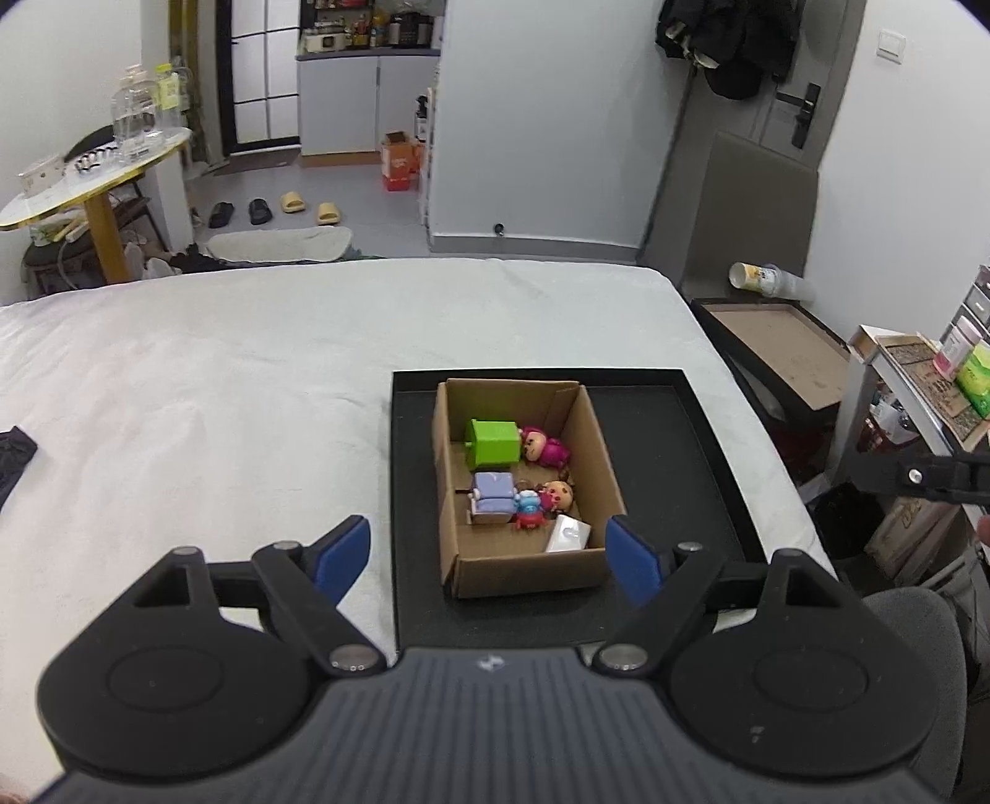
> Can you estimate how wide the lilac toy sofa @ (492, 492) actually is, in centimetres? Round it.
About 4 centimetres.
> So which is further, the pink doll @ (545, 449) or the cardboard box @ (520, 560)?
The pink doll is deeper.
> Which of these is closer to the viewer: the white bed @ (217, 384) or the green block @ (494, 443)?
The green block is the nearer one.
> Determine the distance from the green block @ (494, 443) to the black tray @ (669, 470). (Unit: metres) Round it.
Roughly 0.24 metres.
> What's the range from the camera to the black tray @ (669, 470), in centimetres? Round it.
It's 57 centimetres away.
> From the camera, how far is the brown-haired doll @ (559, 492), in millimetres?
I'd say 481 millimetres.
